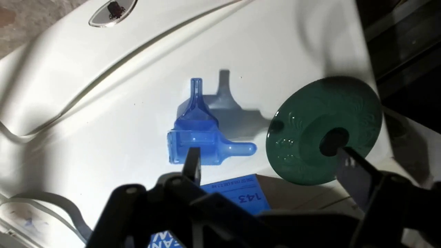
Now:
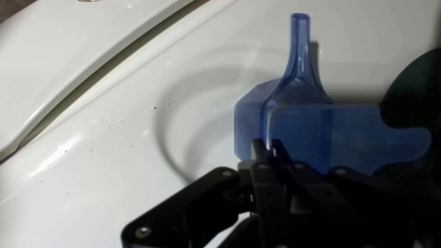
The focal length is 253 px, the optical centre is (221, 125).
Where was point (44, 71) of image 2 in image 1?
[71, 73]
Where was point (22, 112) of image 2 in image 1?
[62, 97]
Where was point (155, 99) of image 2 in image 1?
[133, 98]
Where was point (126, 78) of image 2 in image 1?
[117, 85]
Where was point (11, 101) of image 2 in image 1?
[55, 89]
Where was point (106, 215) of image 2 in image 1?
[108, 152]
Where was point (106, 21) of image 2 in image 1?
[106, 45]
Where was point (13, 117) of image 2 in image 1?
[57, 99]
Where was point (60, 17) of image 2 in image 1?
[77, 36]
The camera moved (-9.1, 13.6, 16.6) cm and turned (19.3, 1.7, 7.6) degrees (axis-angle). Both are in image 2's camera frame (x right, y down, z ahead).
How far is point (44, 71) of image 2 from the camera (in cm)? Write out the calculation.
Match in image 1: (71, 73)
Lens distortion: small
With the camera's turn undone = (71, 73) rotated by (-19.3, -1.7, -7.6) degrees = (60, 180)
Shift in y = 180 - 71 = 109 px
Pixels from centre = 180 - 125 = 55 px
Depth = (focal length * move down - pixels from centre * move ahead) / shift = (253 * 13.6 - 55 * 16.6) / 109 = (3440.8 - 913) / 109 = 2527.8 / 109 = 23.2 cm
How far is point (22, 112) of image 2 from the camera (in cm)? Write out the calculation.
Match in image 1: (62, 97)
Lens distortion: small
With the camera's turn undone = (62, 97) rotated by (-19.3, -1.7, -7.6) degrees = (49, 207)
Shift in y = 207 - 112 = 95 px
Pixels from centre = 207 - 125 = 82 px
Depth = (focal length * move down - pixels from centre * move ahead) / shift = (253 * 13.6 - 82 * 16.6) / 95 = (3440.8 - 1361.2) / 95 = 2079.6 / 95 = 21.9 cm
